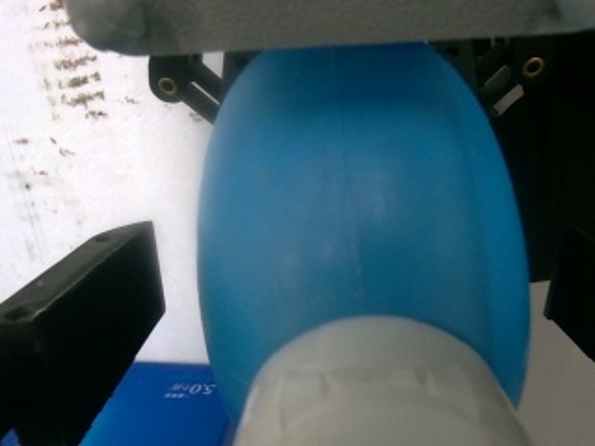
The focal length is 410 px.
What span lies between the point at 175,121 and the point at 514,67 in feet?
0.682

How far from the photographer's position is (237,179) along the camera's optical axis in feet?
0.291

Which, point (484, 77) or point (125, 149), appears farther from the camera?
point (125, 149)

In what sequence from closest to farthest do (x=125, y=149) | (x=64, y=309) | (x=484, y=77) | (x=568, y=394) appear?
(x=64, y=309)
(x=484, y=77)
(x=125, y=149)
(x=568, y=394)

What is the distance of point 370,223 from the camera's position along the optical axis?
0.080 m

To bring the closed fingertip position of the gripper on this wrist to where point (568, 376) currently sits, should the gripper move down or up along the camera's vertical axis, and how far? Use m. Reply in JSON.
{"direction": "down", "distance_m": 0.383}

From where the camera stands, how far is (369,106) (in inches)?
2.84

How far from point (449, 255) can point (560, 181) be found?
1.129ft

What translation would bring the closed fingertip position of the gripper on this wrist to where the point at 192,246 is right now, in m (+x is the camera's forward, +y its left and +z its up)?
(0.179, 0.089, -0.009)

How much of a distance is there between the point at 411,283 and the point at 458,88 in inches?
1.93

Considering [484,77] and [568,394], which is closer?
[484,77]

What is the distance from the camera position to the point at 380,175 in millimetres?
82

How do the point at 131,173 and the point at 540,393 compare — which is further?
the point at 540,393

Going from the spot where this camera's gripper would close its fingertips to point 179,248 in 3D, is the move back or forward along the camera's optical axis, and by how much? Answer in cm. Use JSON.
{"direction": "forward", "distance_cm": 18.1}

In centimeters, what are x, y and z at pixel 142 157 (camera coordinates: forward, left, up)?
(27.6, 10.5, 4.5)

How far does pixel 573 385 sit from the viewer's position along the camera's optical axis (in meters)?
1.000

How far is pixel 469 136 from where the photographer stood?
88 mm

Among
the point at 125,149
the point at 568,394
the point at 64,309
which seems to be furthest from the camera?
the point at 568,394

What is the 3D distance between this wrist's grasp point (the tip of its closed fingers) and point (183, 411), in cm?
22.0

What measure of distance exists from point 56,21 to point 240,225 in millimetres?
253

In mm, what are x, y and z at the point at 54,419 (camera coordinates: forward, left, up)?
(67, 39, -32)

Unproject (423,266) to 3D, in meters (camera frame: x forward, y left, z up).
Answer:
(0.079, -0.025, -0.009)

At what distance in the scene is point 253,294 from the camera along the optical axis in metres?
0.083

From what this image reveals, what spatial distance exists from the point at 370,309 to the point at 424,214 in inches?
0.86

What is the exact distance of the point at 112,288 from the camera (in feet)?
0.266

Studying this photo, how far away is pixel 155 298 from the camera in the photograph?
0.099m

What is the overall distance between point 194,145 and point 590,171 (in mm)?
332
